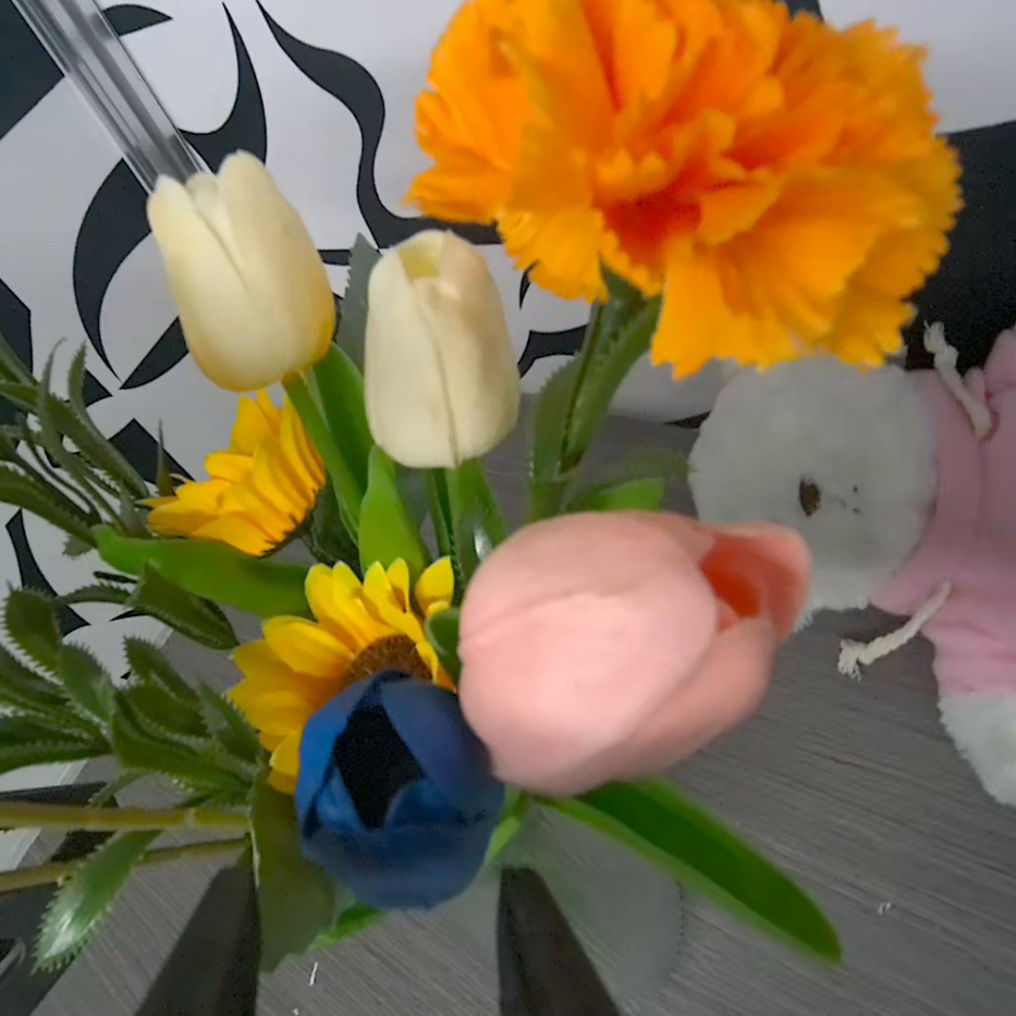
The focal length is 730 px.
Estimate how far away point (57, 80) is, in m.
0.500
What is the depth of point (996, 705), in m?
0.293
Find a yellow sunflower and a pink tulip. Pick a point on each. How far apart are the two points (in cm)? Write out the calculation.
Yellow sunflower: at (255, 498), depth: about 18.3 cm
Pink tulip: at (625, 616), depth: about 8.3 cm
Gap in the image plane: about 6.4 cm
Depth gap = 18.3 - 8.3 = 10.0 cm
Total distance = sqrt(gap in the image plane^2 + depth gap^2) = sqrt(6.4^2 + 10.0^2) = 11.9 cm
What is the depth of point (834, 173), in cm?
8.4
